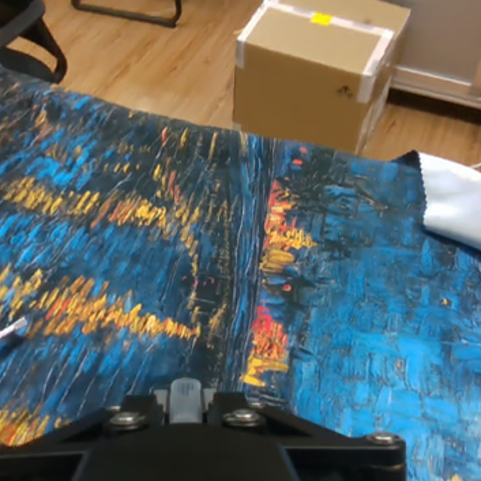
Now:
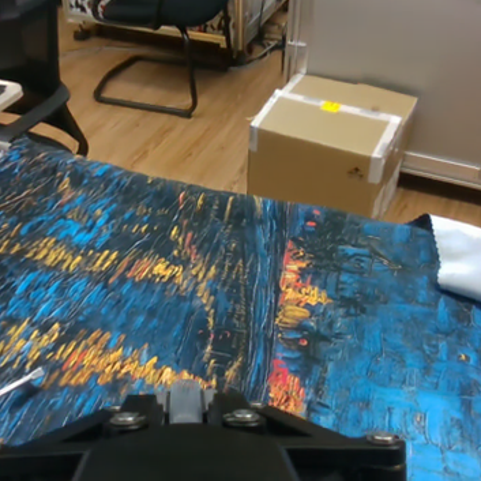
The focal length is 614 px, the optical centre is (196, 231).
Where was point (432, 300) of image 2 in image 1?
[417, 242]
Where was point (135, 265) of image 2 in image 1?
[117, 207]
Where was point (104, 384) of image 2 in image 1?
[88, 334]
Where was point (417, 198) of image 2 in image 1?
[406, 114]
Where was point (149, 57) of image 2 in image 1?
out of view
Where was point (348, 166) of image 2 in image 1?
[337, 85]
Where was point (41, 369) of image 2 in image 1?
[24, 319]
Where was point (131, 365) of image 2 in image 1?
[115, 313]
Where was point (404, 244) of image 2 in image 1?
[391, 183]
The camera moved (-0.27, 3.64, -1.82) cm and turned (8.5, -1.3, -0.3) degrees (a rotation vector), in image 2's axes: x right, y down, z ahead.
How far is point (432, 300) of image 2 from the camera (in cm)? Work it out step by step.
Same point in image 1: (417, 242)
Lens distortion: small
Corrected for the turn = (417, 242) rotated by (-8.5, 1.3, 0.3) degrees = (436, 336)
Disparity in y = 336 - 300 = 36 px
Pixels from centre = 336 - 231 = 105 px
Depth = (focal length × move down - pixels from centre × move ahead) / disparity = (614 × 3.64 - 105 × (-1.82)) / 36 = (2234.96 - (-191.1)) / 36 = 2426.06 / 36 = 67.4 cm
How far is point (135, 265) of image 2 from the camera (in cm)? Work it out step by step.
Same point in image 1: (117, 207)
Lens distortion: small
Corrected for the turn = (117, 207) rotated by (-8.5, 1.3, 0.3) degrees = (131, 298)
Disparity in y = 298 - 265 = 33 px
Pixels from centre = 298 - 231 = 67 px
Depth = (focal length × move down - pixels from centre × move ahead) / disparity = (614 × 3.64 - 67 × (-1.82)) / 33 = (2234.96 - (-121.94)) / 33 = 2356.9 / 33 = 71.4 cm
